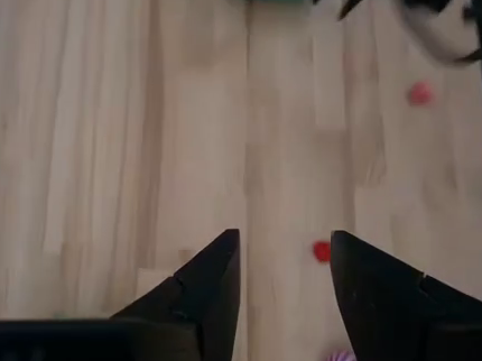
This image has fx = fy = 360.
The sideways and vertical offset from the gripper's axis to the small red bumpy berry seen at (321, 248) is 2.9 inches to the right and 6.7 inches down.
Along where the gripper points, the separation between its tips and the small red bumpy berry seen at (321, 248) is 11.9 inches.
